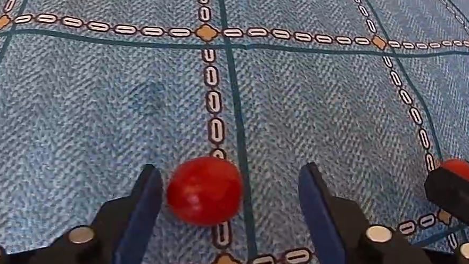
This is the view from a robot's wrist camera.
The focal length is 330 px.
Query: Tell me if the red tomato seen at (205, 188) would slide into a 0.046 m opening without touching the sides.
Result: Yes.
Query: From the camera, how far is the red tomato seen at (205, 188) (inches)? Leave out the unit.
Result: 4.4
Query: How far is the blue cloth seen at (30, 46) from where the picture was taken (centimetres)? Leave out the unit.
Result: 15.1
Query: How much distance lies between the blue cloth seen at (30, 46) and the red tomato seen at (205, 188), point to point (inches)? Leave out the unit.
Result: 4.7
